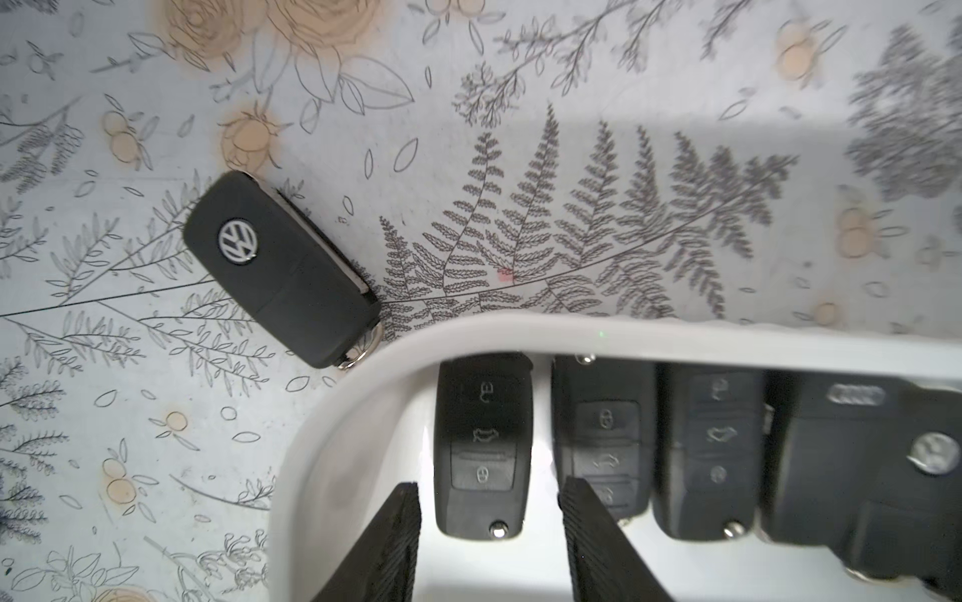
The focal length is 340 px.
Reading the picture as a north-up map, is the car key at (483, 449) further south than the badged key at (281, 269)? yes
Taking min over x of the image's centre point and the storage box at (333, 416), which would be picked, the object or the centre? the object
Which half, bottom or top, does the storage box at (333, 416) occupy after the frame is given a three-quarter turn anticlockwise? top
